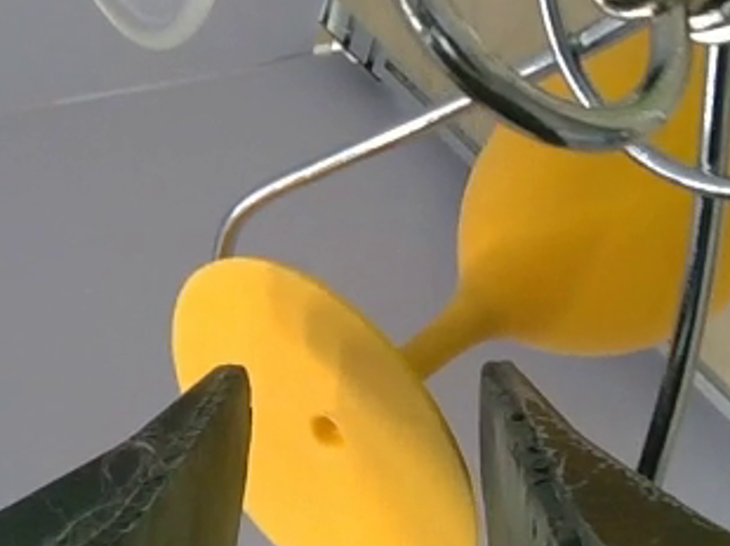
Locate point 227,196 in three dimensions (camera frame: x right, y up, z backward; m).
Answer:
(-0.089, 0.050, -0.598)

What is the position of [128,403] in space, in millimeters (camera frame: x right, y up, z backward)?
(-120, -66, -476)

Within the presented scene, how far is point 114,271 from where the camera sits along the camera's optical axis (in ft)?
1.749

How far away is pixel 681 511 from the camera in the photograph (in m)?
0.087

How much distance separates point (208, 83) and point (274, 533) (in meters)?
0.533

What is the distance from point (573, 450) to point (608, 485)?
1.1 cm

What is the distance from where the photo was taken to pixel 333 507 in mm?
173

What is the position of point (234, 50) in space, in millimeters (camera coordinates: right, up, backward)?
(-96, 165, -679)

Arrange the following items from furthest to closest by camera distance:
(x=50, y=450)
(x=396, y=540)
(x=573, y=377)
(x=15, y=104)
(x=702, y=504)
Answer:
(x=15, y=104), (x=573, y=377), (x=702, y=504), (x=50, y=450), (x=396, y=540)

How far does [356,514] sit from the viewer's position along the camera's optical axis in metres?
0.168

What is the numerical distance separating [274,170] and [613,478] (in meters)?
0.548

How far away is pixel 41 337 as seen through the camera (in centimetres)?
49.0

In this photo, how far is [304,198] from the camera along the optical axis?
2.015 ft

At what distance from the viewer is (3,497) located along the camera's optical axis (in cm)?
42.8

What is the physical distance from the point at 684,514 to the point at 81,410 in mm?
419

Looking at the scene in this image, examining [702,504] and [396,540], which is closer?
[396,540]

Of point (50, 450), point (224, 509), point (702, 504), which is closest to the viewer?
point (224, 509)

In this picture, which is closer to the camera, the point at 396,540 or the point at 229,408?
the point at 229,408

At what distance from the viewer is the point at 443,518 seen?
148mm

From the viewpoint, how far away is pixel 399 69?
66.4 centimetres

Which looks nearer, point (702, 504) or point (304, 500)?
point (304, 500)

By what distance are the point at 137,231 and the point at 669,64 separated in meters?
0.503

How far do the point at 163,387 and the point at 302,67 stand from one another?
326 mm
